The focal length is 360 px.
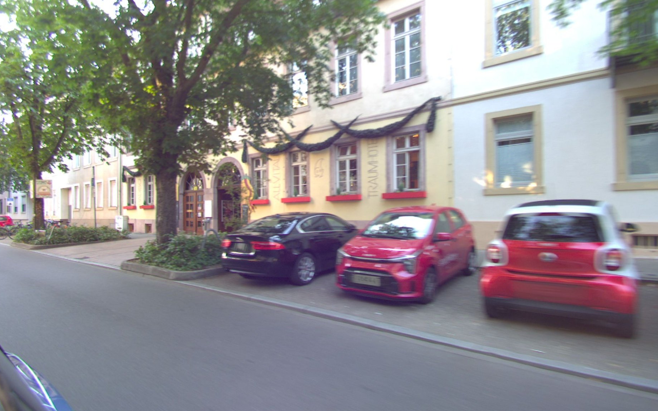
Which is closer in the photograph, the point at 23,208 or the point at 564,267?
the point at 564,267

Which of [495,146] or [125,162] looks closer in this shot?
[495,146]

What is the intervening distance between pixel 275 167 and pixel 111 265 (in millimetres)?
7289

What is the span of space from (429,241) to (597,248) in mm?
2178

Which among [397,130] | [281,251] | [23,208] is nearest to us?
[281,251]

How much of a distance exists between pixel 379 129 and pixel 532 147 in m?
4.52

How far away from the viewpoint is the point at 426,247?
18.5 feet

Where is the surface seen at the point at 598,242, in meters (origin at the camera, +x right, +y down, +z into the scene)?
(3.04, 0.41, 4.09)

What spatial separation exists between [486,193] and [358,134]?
465cm

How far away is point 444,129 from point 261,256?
7.23m

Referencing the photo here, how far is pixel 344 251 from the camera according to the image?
603 centimetres

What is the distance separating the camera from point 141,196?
22898mm

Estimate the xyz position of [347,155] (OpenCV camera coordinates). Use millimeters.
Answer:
(697, -1802, 13280)

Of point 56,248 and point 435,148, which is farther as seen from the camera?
point 56,248

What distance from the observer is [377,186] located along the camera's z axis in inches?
481

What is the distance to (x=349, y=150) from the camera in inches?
524

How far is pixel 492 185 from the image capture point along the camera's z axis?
10.1m

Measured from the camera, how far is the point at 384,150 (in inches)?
478

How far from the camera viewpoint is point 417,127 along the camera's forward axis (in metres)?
11.5

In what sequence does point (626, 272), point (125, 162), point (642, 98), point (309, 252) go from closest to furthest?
point (626, 272)
point (309, 252)
point (642, 98)
point (125, 162)

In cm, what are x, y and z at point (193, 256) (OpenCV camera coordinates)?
(-327, 120, 855)

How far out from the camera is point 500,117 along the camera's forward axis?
10095 mm

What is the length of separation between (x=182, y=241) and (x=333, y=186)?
6273 mm
